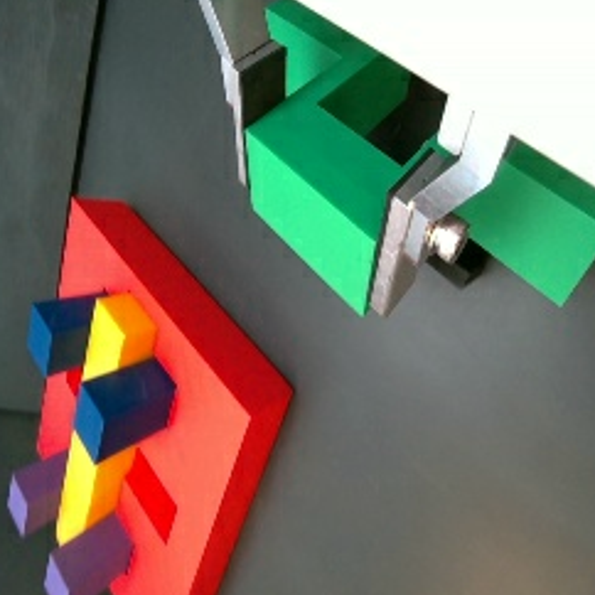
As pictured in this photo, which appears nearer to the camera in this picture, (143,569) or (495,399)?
(495,399)

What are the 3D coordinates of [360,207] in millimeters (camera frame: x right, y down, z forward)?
(21, -23, 131)

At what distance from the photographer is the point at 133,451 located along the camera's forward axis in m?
0.333

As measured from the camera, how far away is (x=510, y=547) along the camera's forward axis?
0.217m

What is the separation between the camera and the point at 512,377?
0.689ft

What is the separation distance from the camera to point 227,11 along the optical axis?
0.133 m

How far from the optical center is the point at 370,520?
265 millimetres

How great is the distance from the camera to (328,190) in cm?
13.5

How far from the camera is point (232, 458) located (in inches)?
10.10

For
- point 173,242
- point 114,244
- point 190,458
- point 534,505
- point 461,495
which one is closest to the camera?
point 534,505

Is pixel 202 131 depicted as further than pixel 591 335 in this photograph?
Yes

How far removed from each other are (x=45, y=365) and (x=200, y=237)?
0.448 ft

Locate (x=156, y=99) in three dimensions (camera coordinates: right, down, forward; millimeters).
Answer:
(-128, -135, 348)

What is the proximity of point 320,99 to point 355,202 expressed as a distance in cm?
4.9

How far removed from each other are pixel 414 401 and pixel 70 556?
284 millimetres

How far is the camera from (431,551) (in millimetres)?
243

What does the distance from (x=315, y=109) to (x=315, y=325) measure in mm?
139

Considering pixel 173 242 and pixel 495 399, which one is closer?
pixel 495 399

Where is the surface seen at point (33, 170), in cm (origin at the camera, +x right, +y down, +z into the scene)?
(-28.5, -10.3, 41.0)

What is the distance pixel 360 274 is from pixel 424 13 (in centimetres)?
7.0

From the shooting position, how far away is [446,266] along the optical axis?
0.178m

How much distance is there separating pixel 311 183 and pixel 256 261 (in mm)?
167

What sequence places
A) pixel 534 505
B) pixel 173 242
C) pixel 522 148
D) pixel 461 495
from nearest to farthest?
pixel 522 148, pixel 534 505, pixel 461 495, pixel 173 242
